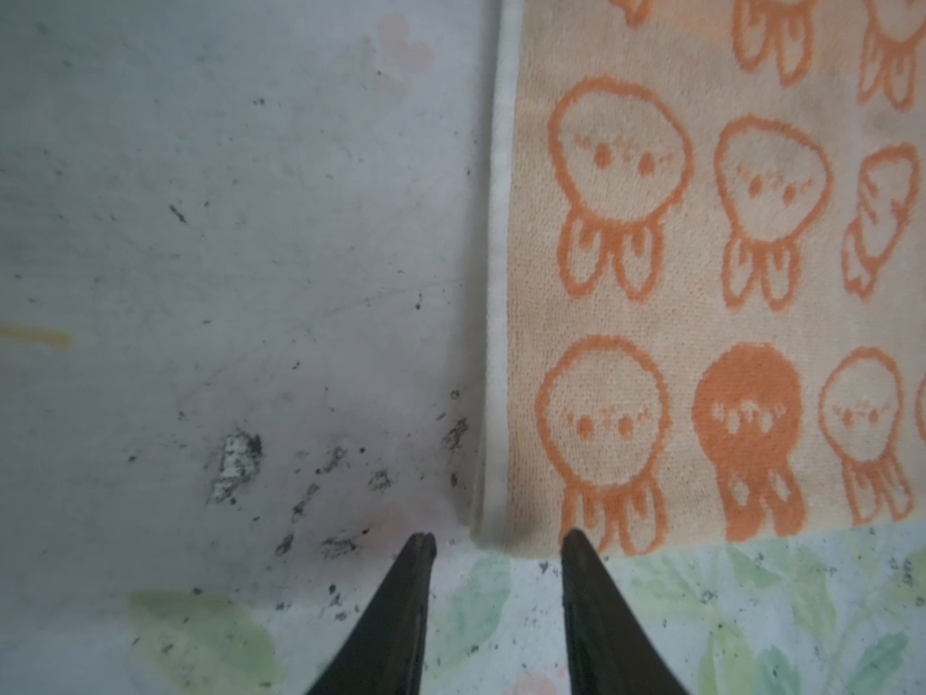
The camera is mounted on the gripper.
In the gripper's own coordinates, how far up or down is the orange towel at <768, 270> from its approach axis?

Move the gripper 45 mm up.

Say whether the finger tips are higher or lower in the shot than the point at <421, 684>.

The finger tips are higher in the shot.

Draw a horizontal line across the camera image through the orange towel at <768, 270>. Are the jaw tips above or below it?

In the camera image, the jaw tips are below the orange towel at <768, 270>.

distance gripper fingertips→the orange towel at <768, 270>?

About 127 mm straight-line.

